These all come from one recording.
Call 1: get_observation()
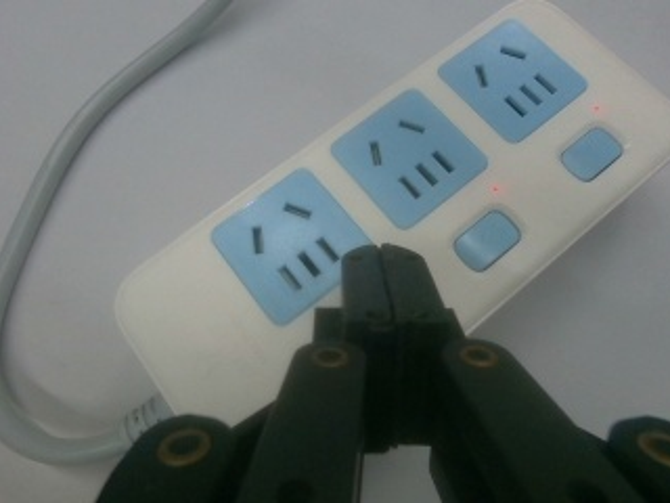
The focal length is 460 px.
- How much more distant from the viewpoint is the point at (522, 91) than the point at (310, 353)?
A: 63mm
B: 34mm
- A
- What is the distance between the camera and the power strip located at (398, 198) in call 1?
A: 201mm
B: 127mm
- B
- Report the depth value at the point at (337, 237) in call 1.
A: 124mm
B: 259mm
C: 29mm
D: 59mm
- A
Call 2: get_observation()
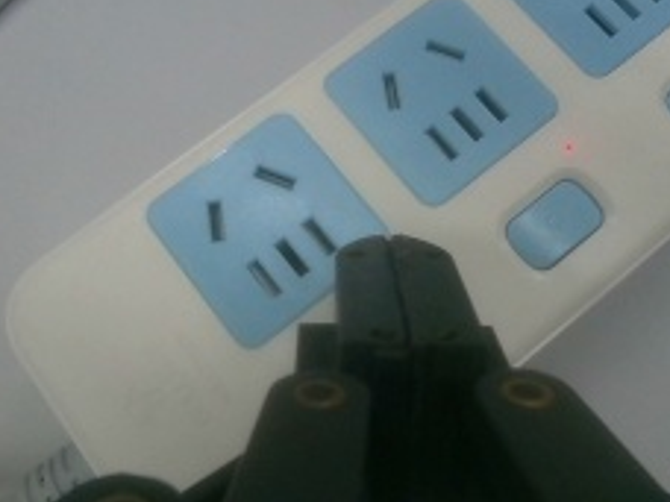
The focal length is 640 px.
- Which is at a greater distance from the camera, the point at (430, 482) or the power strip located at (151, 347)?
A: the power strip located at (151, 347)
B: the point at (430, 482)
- A
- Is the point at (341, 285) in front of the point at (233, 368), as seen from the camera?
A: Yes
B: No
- A
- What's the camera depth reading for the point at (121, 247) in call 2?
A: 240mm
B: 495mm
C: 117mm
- C
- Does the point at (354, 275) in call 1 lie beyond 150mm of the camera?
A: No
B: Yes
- A
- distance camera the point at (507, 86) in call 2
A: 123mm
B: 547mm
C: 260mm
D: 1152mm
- A
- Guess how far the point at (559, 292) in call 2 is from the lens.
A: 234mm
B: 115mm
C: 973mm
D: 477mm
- B
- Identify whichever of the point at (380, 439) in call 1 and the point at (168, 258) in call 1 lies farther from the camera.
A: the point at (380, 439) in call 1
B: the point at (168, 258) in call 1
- B
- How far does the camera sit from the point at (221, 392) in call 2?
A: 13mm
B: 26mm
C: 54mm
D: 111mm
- D
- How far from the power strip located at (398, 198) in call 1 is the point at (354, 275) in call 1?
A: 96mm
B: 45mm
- B
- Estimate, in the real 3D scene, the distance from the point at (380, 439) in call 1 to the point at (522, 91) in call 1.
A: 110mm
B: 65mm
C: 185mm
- A
